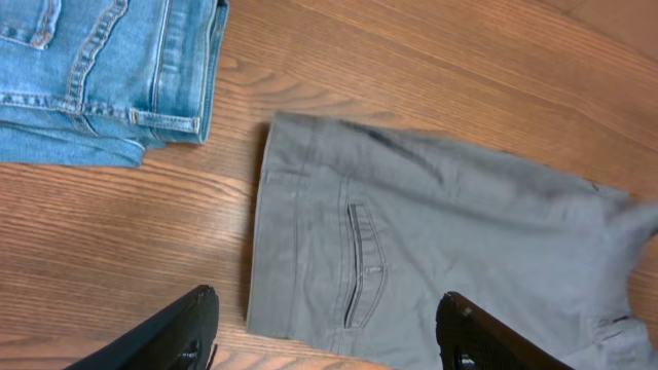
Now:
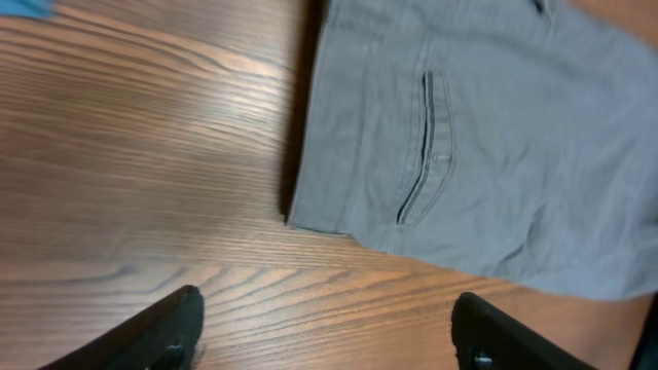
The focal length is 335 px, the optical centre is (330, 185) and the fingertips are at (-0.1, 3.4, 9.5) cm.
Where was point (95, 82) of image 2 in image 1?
[157, 205]
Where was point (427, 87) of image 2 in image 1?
[351, 216]
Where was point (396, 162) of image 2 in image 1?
[333, 276]
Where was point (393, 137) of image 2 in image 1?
[327, 256]
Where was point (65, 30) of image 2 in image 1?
[146, 173]
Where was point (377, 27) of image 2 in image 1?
[300, 179]
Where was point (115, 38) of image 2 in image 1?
[176, 177]
